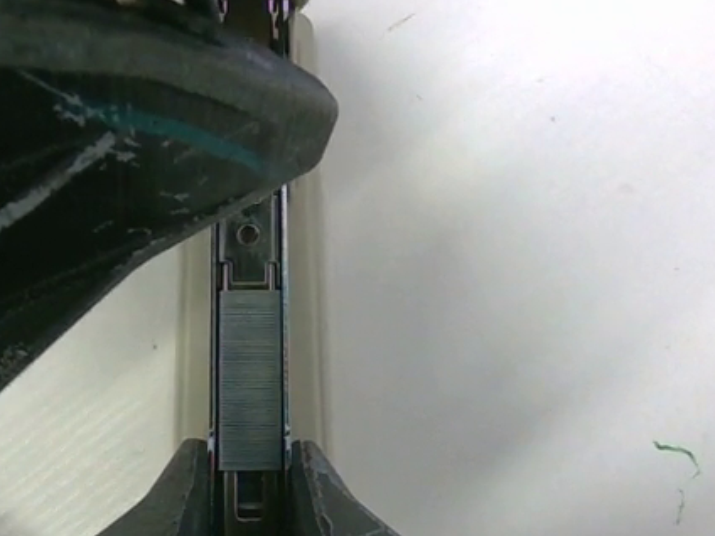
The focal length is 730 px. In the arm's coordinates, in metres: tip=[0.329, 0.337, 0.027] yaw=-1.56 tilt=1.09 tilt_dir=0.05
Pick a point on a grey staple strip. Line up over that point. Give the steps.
Grey staple strip: at (248, 309)
Where the gripper would land: (250, 448)
Offset right in the image ≈ 0.001 m
Offset up in the image ≈ 0.024 m
Image right, in the arm's axes = (cos(yaw), sin(yaw)) = (cos(-1.56), sin(-1.56)) = (0.011, -1.000)
Image up, in the arm's axes = (-sin(yaw), cos(yaw)) = (1.000, 0.011)
Move = offset right × image right + offset up × image up = 0.001 × (0.011, -1.000) + 0.024 × (1.000, 0.011) = (0.024, -0.001) m
New position = tip + move = (0.329, 0.337) + (0.024, -0.001) = (0.353, 0.336) m
Distance to move = √(0.024² + (-0.001)²) = 0.024 m
Lined up to begin with (within 0.02 m)? 0.024 ≥ 0.02, so no
